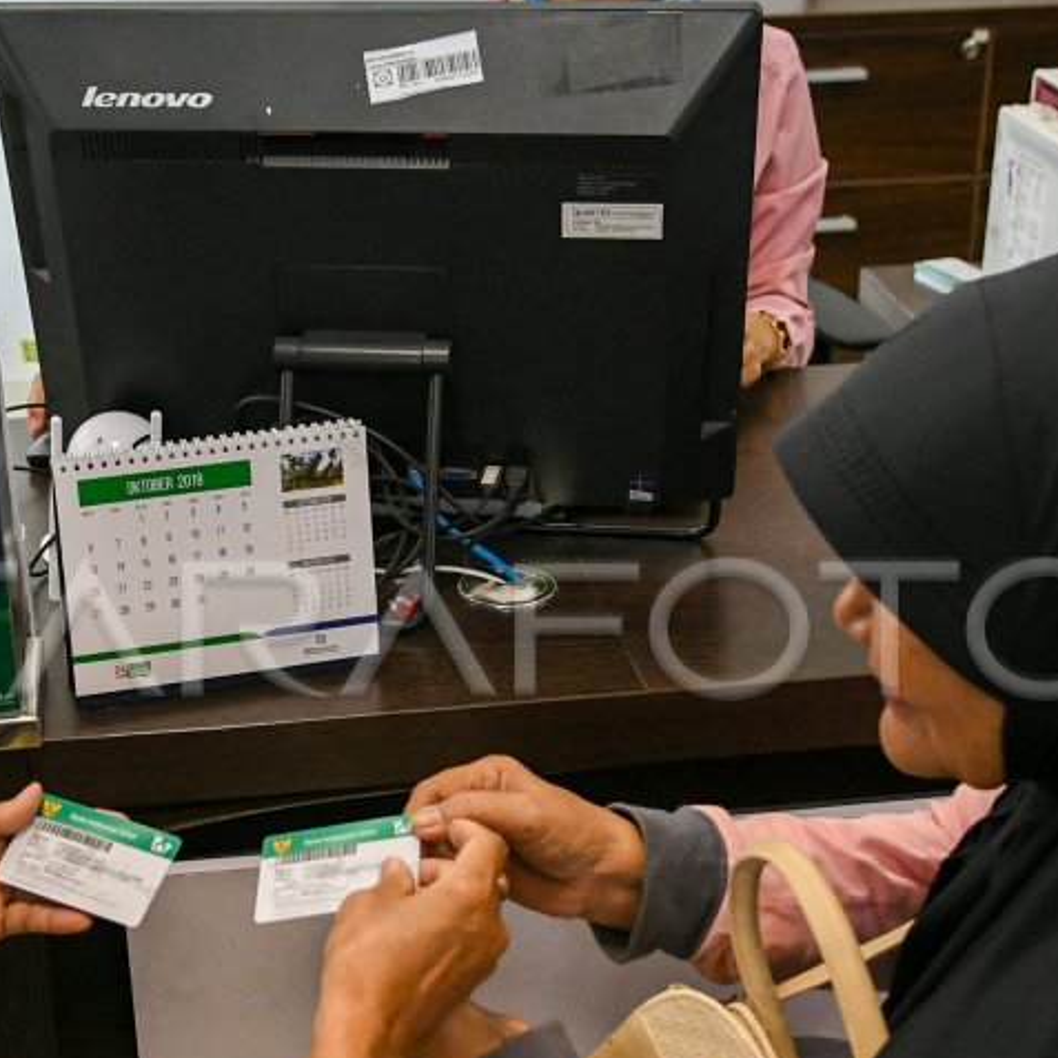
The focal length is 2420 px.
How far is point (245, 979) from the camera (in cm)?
145.2
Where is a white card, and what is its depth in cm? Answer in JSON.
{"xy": [89, 861], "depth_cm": 137.4}
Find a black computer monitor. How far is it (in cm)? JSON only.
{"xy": [400, 222], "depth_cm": 147.2}
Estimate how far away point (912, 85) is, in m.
3.116
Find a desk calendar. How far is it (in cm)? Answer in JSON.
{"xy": [214, 557], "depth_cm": 137.4}
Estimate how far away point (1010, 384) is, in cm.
103.4
